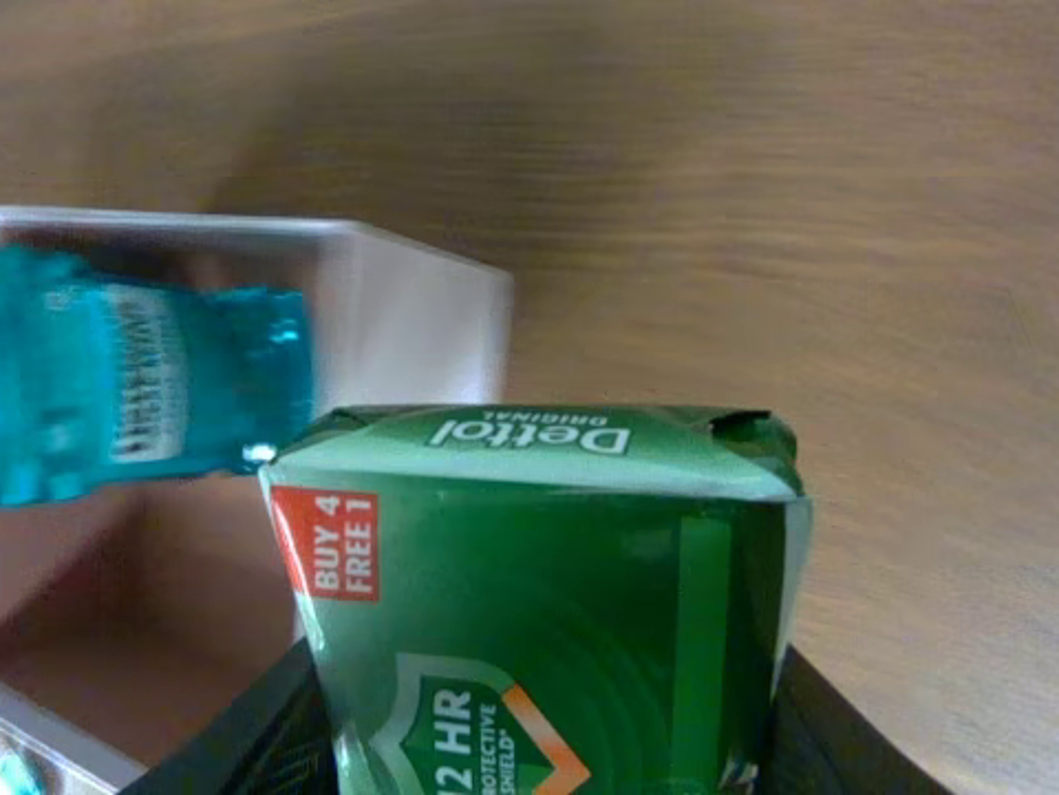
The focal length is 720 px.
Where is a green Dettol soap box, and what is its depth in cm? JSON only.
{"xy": [546, 553], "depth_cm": 6.8}
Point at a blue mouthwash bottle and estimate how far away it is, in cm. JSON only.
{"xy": [65, 378], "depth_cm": 21.4}
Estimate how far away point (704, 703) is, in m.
0.069
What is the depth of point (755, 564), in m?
0.065
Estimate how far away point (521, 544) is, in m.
0.069
